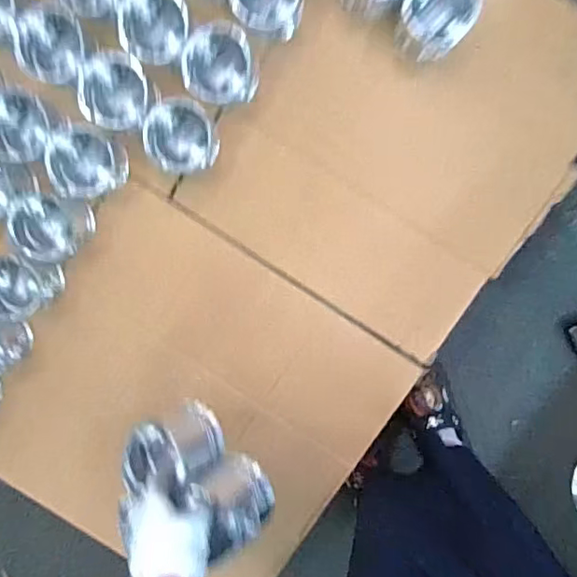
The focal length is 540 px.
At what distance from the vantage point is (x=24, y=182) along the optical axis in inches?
31.18

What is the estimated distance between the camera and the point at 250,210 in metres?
0.82

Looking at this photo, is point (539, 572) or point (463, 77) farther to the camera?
point (463, 77)

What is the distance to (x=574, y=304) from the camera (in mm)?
1039

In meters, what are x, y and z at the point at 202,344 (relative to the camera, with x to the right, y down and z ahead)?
(-0.137, 0.090, 0.858)

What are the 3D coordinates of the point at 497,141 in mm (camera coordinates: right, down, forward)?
(305, -215, 789)

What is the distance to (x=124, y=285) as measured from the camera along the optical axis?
33.50 inches

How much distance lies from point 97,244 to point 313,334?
0.36 m

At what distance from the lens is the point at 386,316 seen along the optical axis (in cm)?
82.0

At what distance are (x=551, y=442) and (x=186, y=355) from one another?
2.381ft

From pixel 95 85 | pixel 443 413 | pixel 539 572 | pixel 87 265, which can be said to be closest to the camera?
pixel 539 572

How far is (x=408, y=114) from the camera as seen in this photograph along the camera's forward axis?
77.3 cm

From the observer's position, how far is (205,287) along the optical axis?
2.780ft

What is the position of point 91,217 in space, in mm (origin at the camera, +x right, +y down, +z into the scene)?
(-294, -106, 803)

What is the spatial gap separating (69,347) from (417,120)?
639 mm

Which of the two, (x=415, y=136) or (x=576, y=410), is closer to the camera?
(x=415, y=136)

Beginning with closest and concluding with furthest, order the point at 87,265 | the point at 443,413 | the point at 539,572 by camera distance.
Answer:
1. the point at 539,572
2. the point at 87,265
3. the point at 443,413

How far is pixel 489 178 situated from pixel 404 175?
0.13 m

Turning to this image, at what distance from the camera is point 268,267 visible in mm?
832

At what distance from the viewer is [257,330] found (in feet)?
2.78

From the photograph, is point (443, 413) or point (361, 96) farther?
point (443, 413)

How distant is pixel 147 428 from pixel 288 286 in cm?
30.3

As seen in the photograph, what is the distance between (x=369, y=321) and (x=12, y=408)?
0.59m
